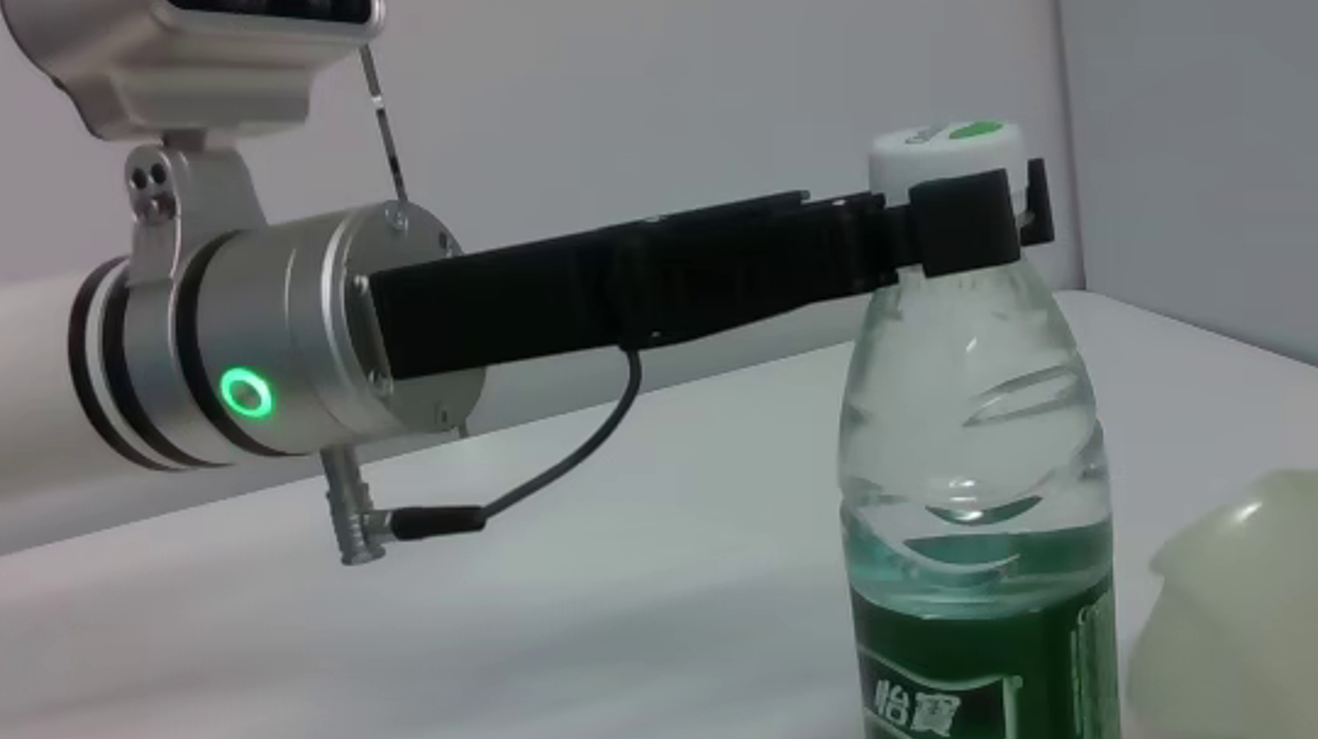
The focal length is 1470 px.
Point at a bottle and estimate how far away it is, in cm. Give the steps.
Pixel: (972, 440)
Edges: (854, 603), (1110, 590)
Apparent size = sqrt((1110 - 854)^2 + (603 - 590)^2) = 256 px
Actual size ≈ 5.5 cm
Depth = focal length * actual size / apparent size = 1470 * 5.5 / 256 = 31.6 cm
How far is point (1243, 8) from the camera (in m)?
0.657
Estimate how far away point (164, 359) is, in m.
0.346
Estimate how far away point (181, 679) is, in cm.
53.2
